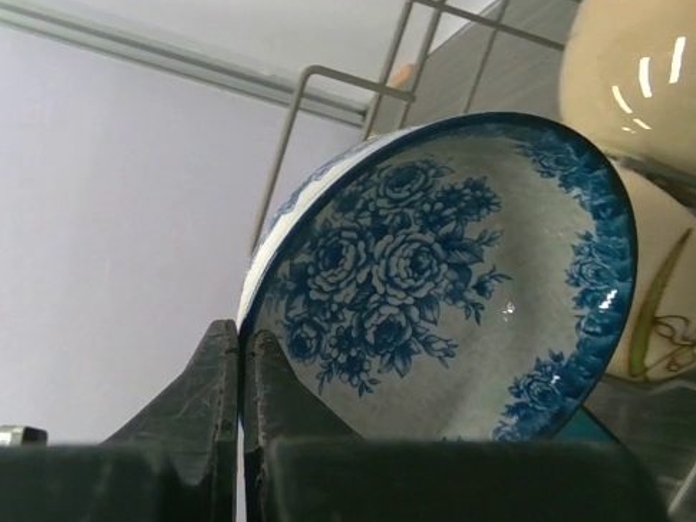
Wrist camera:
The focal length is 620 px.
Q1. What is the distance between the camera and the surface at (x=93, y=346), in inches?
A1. Roughly 30.1 in from the viewpoint.

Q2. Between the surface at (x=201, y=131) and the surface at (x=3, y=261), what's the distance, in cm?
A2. My estimate is 31.7 cm.

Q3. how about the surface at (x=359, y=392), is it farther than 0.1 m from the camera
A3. Yes

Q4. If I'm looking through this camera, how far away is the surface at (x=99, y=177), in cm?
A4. About 78.7 cm from the camera.

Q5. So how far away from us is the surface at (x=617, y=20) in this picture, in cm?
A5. 25.9 cm or so.

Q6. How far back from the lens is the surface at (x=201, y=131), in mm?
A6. 850 mm, roughly.

